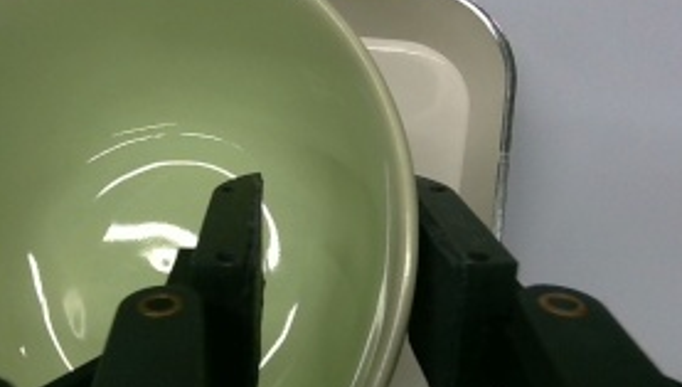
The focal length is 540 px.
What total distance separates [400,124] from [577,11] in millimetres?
117

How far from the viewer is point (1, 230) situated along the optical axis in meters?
0.116

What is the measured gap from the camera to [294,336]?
116 millimetres

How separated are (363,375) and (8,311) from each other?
9.9cm

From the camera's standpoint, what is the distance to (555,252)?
0.140m

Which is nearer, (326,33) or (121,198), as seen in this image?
(326,33)

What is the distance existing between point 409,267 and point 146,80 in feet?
0.254

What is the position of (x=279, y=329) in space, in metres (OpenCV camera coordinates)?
(-0.014, 0.030, 0.120)

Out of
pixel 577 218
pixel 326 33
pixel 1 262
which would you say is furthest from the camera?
pixel 577 218

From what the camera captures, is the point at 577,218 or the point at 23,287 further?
the point at 577,218

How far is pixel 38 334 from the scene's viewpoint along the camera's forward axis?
0.123 meters

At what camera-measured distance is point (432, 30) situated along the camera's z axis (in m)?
0.154

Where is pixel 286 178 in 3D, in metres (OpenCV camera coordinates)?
(-0.013, -0.003, 0.123)

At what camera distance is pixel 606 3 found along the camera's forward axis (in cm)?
16.1

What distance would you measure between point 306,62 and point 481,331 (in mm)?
55

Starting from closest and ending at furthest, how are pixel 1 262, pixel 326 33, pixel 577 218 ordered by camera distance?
pixel 326 33 < pixel 1 262 < pixel 577 218

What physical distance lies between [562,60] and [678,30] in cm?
3.1

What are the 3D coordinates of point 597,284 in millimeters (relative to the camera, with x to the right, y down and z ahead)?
(61, 22, 137)

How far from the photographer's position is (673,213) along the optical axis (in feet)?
0.463

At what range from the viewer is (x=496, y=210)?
0.126m

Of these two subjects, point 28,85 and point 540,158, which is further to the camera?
point 540,158

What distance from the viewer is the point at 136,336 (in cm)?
6.0
